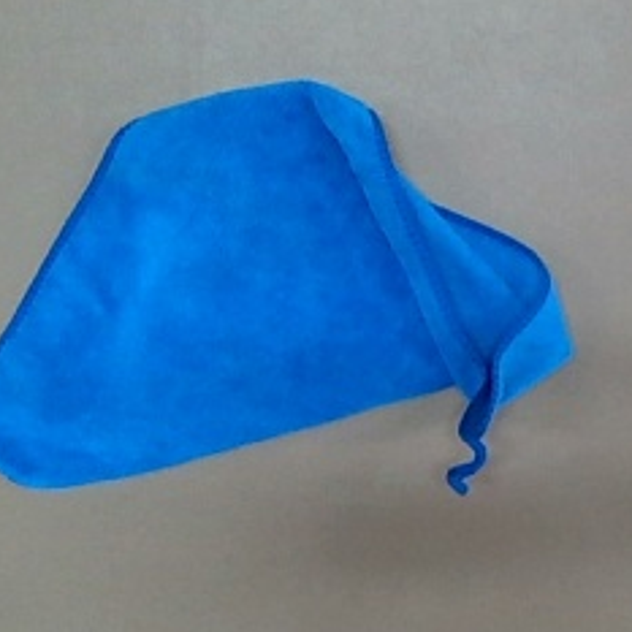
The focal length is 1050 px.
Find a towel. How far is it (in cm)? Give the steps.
Pixel: (248, 280)
Endpoints: (32, 282), (553, 289)
Size in pixels = sqrt((553 - 32)^2 + (289 - 282)^2) = 521 px
Real size: about 27.2 cm
Distance from the camera = focal length * real size / size in pixels = 1050 * 27.2 / 521 = 54.8 cm
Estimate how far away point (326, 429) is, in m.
0.564
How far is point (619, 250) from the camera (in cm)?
55.3
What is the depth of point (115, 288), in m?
0.548
